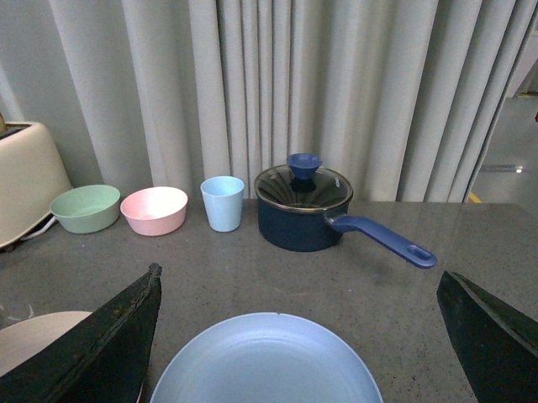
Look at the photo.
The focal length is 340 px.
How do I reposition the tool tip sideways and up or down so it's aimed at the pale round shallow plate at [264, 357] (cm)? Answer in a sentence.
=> Centering the claw on the pale round shallow plate at [264, 357] means moving it 1.4 centimeters to the left and 27.0 centimeters down.
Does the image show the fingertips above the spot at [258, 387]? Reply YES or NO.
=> YES.
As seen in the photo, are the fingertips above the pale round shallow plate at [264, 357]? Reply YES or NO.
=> YES.
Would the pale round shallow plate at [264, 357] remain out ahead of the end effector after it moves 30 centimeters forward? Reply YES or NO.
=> NO.
